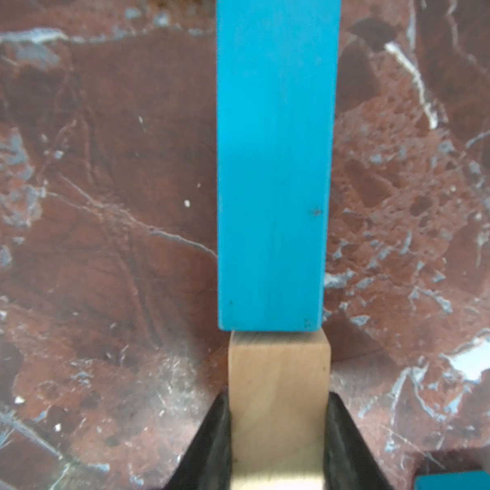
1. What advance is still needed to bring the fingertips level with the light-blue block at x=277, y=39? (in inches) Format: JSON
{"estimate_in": 0.6}
